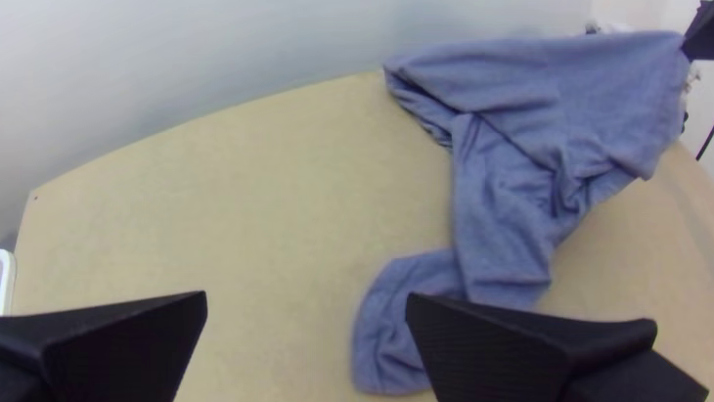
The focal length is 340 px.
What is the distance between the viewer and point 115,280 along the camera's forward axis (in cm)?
27.2

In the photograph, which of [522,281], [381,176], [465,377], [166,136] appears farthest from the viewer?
[166,136]

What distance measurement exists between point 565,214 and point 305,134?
32.3cm

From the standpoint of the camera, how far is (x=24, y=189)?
0.44 m

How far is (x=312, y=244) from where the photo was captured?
1.015 ft

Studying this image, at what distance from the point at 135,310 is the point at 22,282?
414 millimetres

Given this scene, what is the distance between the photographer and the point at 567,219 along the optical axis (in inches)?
12.36

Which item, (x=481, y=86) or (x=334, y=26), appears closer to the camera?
(x=481, y=86)

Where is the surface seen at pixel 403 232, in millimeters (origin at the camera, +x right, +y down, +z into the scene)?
(45, 29, 320)

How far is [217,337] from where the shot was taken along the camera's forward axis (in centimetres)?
24.5

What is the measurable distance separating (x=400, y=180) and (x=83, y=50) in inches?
20.74

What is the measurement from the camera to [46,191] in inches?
13.98

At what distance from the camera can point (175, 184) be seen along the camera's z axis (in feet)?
1.18

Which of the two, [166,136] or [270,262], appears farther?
[166,136]

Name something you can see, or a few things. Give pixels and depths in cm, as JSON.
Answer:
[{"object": "shirt", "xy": [504, 199], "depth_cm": 32.7}]

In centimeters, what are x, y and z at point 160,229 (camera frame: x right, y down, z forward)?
(-20.8, 2.9, 31.6)

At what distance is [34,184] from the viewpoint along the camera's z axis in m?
0.45

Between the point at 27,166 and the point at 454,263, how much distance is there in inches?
29.45
